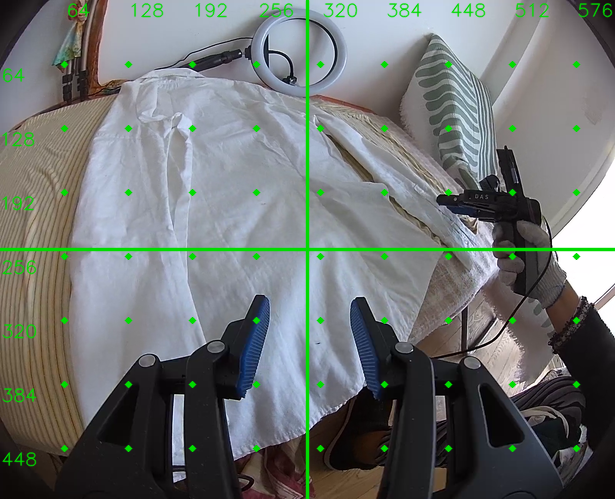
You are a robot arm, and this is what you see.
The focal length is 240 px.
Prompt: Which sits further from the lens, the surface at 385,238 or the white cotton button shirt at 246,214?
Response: surface at 385,238

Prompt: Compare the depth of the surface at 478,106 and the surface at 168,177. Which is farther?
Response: surface at 478,106

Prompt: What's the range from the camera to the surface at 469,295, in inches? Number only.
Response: 10.6

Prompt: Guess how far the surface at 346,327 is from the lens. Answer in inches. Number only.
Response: 6.4

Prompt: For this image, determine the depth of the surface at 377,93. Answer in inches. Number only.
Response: 26.6

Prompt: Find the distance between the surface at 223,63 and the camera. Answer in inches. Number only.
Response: 16.4

